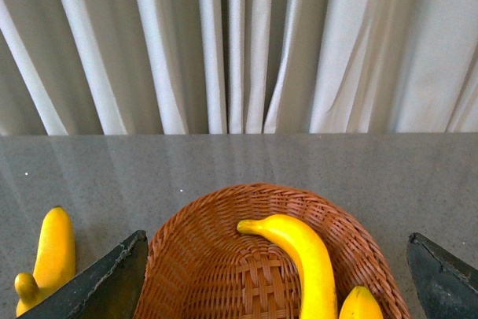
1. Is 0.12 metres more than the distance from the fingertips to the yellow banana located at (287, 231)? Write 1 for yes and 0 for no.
0
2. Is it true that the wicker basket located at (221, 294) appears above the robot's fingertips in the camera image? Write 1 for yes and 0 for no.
0
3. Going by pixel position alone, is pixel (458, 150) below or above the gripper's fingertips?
Above
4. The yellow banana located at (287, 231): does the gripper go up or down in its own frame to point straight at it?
Down
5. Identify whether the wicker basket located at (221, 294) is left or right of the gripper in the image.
Left
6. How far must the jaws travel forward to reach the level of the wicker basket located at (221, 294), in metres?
0.138 metres
